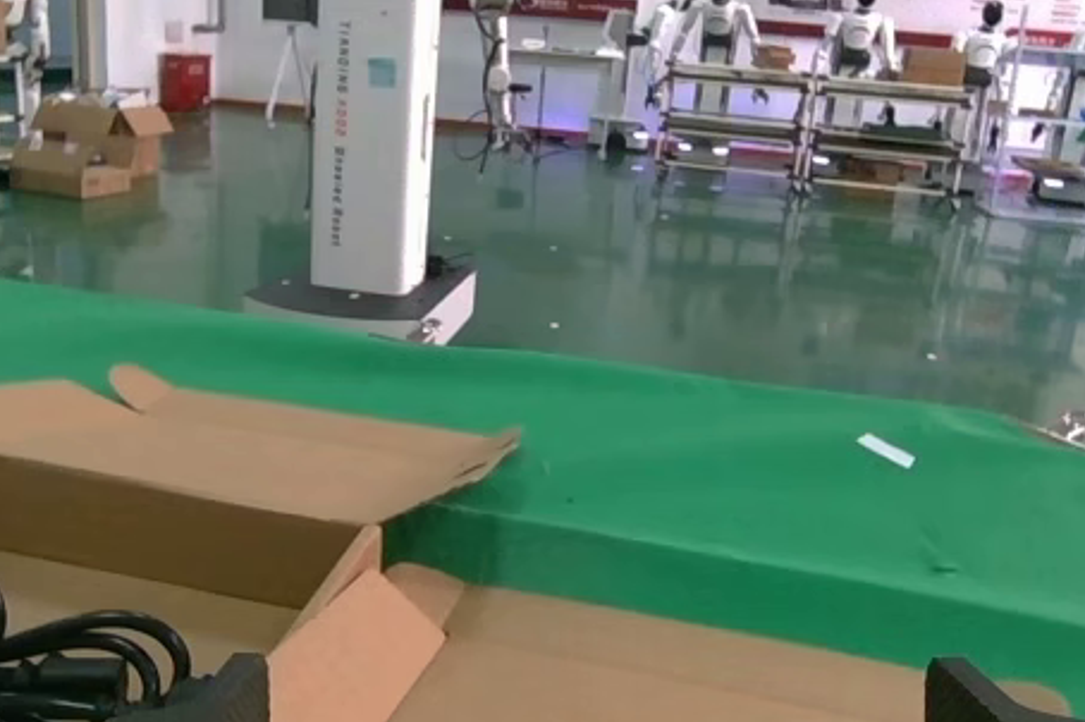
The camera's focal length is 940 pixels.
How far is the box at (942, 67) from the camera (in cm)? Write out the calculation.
Actual size ≈ 34.1 cm
Endpoints: (905, 64), (964, 69)
Size in the image = √((964 - 905)² + (69 - 64)²) = 59 px
Depth = focal length × actual size / size in the image = 940 × 34.1 / 59 = 543.3 cm
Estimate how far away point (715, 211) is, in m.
5.152
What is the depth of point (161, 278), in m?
3.567
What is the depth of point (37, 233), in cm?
398.6
